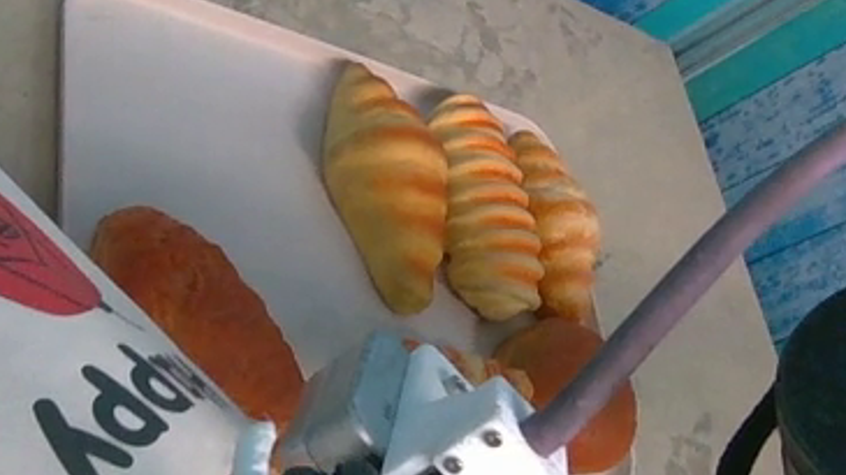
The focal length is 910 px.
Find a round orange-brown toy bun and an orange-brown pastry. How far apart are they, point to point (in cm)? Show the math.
Round orange-brown toy bun: at (552, 348), depth ≈ 52.4 cm
Orange-brown pastry: at (381, 151), depth ≈ 49.6 cm
Gap across the image ≈ 15.1 cm
Depth gap = 52.4 - 49.6 = 2.8 cm
Total distance = sqrt(gap across the image^2 + depth gap^2) = sqrt(15.1^2 + 2.8^2) = 15.4 cm
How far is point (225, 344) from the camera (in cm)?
37.4
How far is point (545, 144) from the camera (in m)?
0.64
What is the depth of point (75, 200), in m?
0.41
